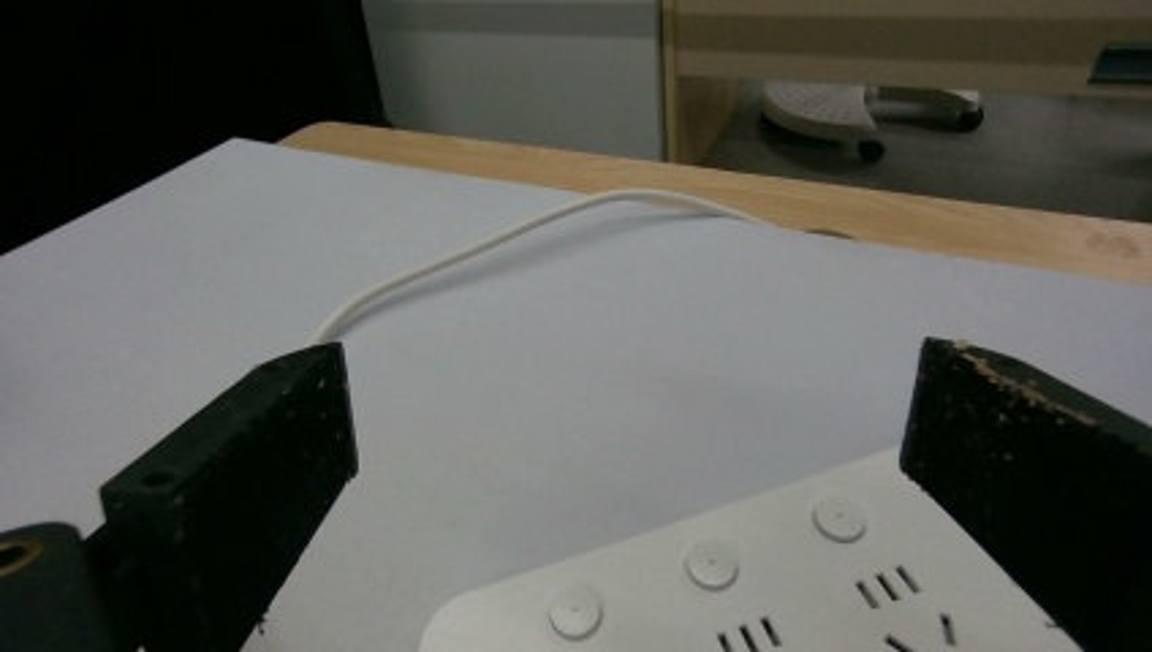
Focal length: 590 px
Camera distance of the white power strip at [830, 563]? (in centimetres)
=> 16.9 cm
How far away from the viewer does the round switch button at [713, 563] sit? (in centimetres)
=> 17.3 cm
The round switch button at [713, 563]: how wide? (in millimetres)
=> 15 mm
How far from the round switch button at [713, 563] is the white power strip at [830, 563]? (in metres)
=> 0.033 m
